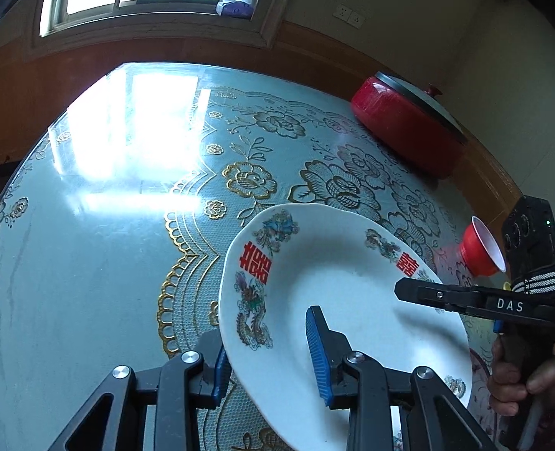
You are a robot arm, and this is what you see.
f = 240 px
1. Camera-to-red lidded pot range? Answer in centimetres. Leave out the unit.
40.8
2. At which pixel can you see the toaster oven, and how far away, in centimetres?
Not in the image
